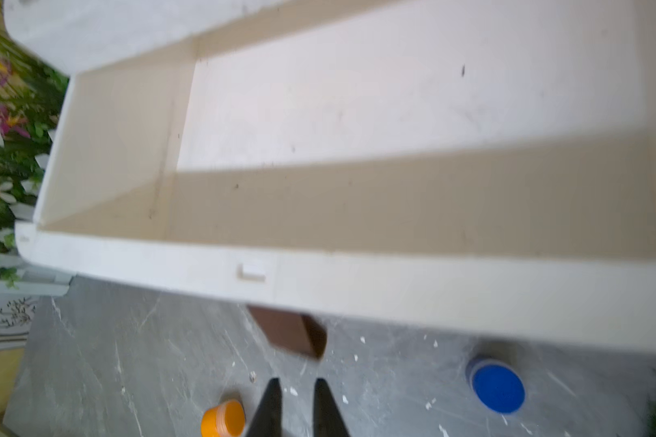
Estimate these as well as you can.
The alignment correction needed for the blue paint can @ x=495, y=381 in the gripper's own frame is 15.1 cm to the right and 9.2 cm down.
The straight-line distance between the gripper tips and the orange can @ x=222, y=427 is 23.1 cm.
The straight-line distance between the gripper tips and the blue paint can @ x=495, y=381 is 19.2 cm.
